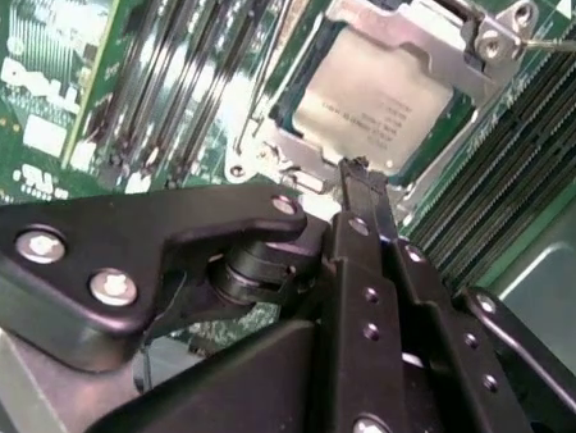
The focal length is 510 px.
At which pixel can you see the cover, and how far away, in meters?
(414, 26), 0.145 meters

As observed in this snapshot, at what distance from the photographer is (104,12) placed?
0.16m

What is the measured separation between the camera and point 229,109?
17.5 cm

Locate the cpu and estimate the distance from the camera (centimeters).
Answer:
(374, 110), 16.7 centimeters

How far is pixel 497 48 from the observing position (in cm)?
15.7

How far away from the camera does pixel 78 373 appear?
72 millimetres

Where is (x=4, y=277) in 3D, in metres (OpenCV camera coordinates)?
(-0.038, 0.008, 0.069)

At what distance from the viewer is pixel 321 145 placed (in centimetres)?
17.5

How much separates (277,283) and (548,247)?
0.435 feet

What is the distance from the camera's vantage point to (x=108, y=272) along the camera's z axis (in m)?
0.08

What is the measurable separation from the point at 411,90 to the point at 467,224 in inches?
2.49

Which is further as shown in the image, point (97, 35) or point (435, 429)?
point (97, 35)

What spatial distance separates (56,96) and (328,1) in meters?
0.10

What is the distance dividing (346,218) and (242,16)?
76 mm

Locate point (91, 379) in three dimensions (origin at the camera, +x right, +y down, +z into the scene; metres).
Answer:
(-0.028, 0.023, 0.072)

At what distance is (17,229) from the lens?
0.07m

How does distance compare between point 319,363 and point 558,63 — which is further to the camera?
point 558,63

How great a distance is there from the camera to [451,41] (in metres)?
0.15

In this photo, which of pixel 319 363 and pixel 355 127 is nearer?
pixel 319 363
